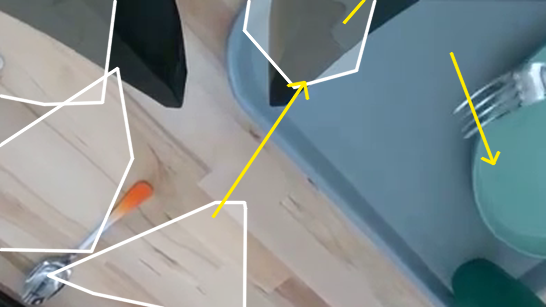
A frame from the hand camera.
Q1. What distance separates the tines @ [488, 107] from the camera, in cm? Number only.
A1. 41.5

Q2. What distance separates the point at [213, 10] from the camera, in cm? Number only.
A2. 36.7

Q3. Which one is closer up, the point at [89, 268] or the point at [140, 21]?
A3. point at [140, 21]

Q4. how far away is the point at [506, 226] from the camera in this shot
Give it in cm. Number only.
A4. 46.6

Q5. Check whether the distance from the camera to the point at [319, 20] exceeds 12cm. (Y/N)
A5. N

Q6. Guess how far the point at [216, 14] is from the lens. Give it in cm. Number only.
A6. 36.8

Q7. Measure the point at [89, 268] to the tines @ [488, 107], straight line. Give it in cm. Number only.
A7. 41.8

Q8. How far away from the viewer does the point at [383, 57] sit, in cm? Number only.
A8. 39.6

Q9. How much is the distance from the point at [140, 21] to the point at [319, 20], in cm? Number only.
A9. 3.2

